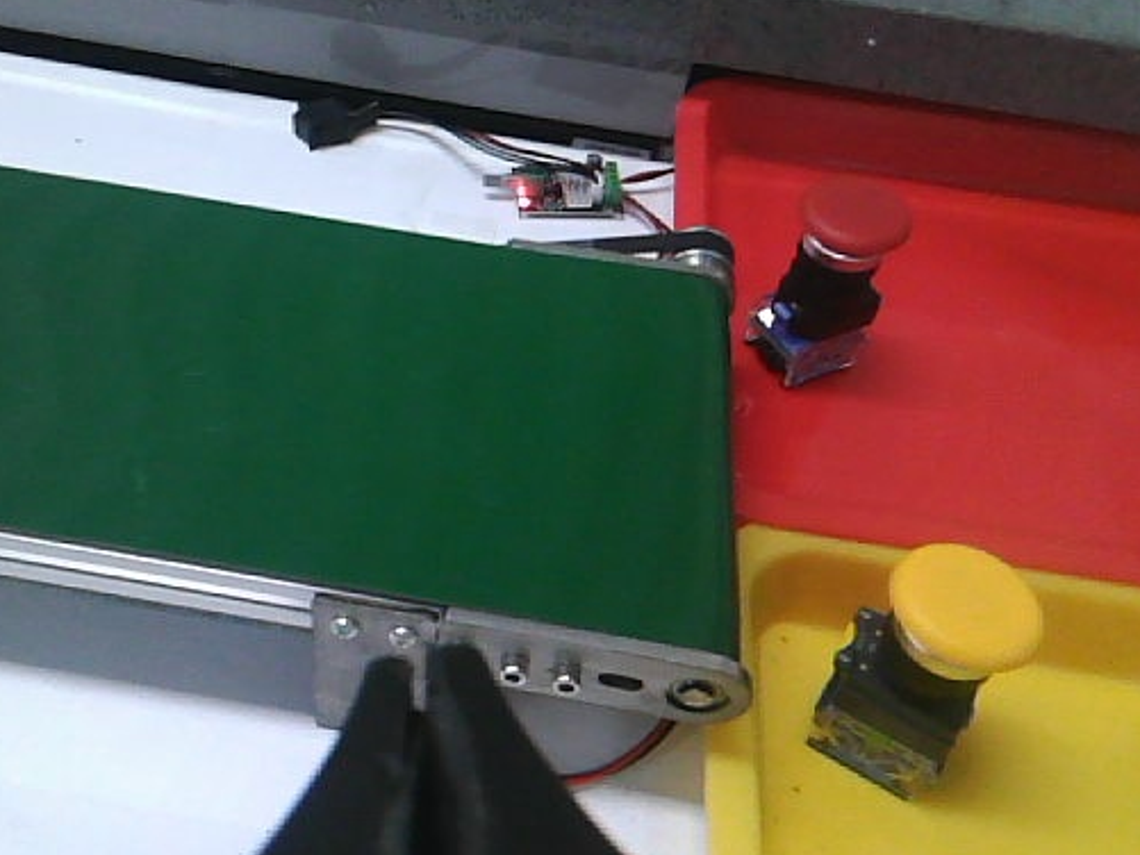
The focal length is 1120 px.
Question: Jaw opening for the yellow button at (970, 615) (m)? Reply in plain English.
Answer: The yellow button at (970, 615) measures 0.036m across.

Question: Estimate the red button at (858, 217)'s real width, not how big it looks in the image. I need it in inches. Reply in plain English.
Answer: Measured across, the red button at (858, 217) comes to 1.4in.

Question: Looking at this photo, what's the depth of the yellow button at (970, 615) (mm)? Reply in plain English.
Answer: Relative to the camera, the yellow button at (970, 615) sits at a depth of 285mm.

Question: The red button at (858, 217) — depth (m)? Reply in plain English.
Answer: In camera coordinates, the red button at (858, 217) has a depth of 0.389m.

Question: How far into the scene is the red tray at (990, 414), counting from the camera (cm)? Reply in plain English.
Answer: Along the camera's viewing axis, the red tray at (990, 414) is 43.5cm out.

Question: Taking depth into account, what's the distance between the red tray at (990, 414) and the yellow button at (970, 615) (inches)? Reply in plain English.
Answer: Between the red tray at (990, 414) and the yellow button at (970, 615), the distance is 7.0in.

